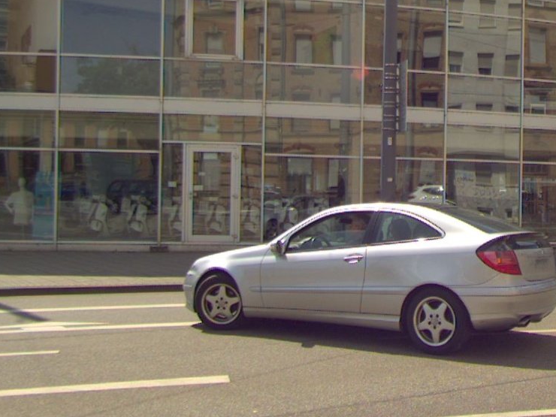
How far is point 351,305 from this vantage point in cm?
749

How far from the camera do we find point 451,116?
59.1ft

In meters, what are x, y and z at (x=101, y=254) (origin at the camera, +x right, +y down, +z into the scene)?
(-3.22, 0.81, 14.74)

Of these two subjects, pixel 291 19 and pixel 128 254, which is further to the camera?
pixel 291 19

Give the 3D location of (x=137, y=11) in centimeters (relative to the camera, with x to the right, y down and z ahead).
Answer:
(-392, -547, 2225)

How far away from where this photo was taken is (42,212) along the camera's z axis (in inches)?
712

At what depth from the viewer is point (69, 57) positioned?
1706 cm

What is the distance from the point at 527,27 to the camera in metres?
20.7

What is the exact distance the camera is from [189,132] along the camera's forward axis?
55.6 feet

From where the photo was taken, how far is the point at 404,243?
7043mm

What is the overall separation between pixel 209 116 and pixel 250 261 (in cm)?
924

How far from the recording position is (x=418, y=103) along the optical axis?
17147 millimetres

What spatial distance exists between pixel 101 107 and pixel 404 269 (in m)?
12.2

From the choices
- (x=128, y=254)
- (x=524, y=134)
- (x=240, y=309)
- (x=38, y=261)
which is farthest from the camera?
(x=524, y=134)

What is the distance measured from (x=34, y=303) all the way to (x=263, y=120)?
935 centimetres

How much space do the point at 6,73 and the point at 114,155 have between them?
14.1m

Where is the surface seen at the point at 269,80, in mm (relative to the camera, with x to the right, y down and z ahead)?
(-153, -2777, 16959)

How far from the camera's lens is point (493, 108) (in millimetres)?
17428

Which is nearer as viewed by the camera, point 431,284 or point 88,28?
point 431,284

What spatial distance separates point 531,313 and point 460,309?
676 mm

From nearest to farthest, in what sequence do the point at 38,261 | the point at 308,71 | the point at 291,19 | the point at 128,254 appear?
the point at 38,261 < the point at 128,254 < the point at 308,71 < the point at 291,19

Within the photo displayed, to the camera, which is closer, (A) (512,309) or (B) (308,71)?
(A) (512,309)

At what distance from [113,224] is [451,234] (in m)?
13.4
